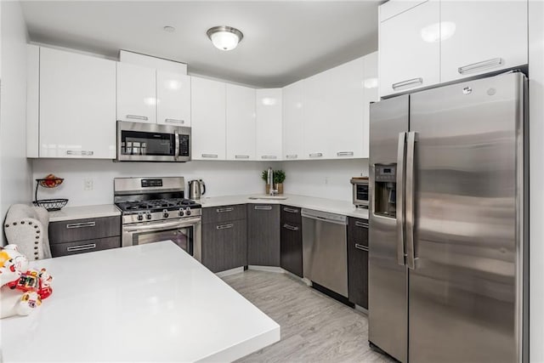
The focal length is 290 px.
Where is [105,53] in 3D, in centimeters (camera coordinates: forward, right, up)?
(308, -177, 137)

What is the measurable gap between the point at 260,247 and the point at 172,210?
1.14 meters

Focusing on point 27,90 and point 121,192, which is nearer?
point 27,90

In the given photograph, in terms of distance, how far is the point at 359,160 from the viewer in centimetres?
321

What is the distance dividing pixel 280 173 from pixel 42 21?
9.65 feet

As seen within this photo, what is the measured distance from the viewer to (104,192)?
313cm

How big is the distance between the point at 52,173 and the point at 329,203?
9.30 feet

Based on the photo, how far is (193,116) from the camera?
3330mm

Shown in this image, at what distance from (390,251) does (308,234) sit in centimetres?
122

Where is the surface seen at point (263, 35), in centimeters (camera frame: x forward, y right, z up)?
(265, -7, 134)

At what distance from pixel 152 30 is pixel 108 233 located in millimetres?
1855

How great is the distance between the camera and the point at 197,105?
3354 mm

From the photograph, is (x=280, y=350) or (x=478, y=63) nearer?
(x=478, y=63)

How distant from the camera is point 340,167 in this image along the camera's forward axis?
3.45 meters

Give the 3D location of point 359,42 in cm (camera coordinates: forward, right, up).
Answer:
(283, 86, 136)

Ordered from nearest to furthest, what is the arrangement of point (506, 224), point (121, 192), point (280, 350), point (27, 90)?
point (506, 224) → point (280, 350) → point (27, 90) → point (121, 192)

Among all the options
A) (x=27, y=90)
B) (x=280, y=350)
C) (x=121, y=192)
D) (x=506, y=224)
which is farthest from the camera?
(x=121, y=192)

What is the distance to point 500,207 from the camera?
1.40 metres

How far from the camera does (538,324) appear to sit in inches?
55.5

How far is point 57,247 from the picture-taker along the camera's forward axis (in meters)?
2.39

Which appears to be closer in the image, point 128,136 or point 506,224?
point 506,224

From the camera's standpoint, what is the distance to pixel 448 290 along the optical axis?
1.59 meters

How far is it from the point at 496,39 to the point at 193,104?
2760 millimetres
